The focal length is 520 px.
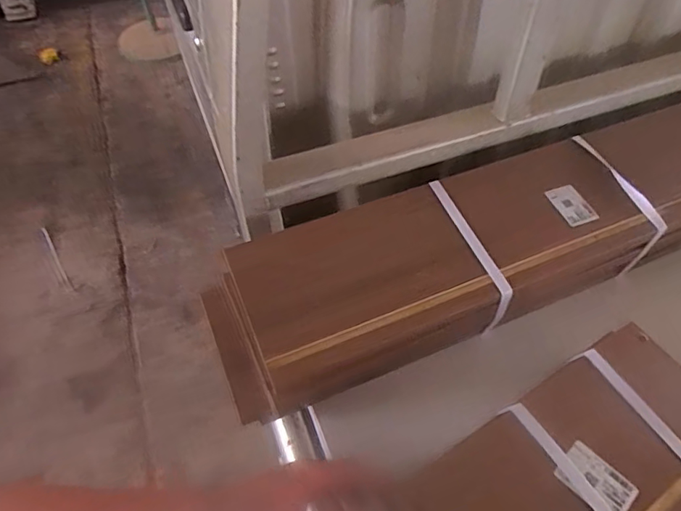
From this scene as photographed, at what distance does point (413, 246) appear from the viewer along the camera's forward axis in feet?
1.877

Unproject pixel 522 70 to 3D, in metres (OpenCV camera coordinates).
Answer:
(0.220, -0.223, 0.614)

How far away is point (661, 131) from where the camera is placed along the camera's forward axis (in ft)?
2.203

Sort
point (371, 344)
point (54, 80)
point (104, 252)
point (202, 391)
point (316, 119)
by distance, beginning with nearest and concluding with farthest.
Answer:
point (371, 344) < point (316, 119) < point (202, 391) < point (104, 252) < point (54, 80)

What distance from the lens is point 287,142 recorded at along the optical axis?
0.730 metres

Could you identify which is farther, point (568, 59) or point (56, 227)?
point (56, 227)

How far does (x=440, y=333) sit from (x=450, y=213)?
5.57 inches

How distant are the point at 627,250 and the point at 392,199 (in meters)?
0.287

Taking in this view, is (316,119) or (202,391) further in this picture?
(202,391)

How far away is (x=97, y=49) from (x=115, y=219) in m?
1.025

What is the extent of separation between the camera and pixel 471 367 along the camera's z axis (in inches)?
23.69

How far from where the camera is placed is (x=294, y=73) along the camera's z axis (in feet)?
2.169

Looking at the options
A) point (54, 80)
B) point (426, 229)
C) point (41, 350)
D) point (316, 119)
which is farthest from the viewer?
point (54, 80)

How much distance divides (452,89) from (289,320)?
1.398ft

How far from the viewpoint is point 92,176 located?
7.270 feet

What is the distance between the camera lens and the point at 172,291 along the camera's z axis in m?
1.891

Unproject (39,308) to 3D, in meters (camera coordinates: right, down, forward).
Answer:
(-1.025, 0.183, 1.876)

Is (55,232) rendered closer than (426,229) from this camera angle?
No

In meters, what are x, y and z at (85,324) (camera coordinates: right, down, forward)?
(-0.861, 0.233, 1.846)

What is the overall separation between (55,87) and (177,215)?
96.8 centimetres

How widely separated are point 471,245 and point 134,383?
1416 mm

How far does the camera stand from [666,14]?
2.517ft

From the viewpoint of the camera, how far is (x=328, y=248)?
1.868ft
